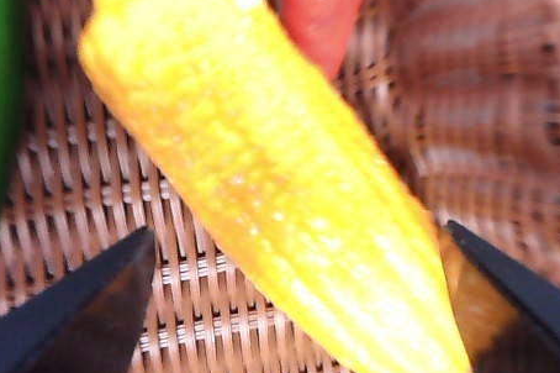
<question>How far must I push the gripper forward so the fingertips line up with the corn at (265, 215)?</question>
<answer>roughly 0.2 inches</answer>
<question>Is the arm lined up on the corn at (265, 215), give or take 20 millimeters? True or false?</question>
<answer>true</answer>
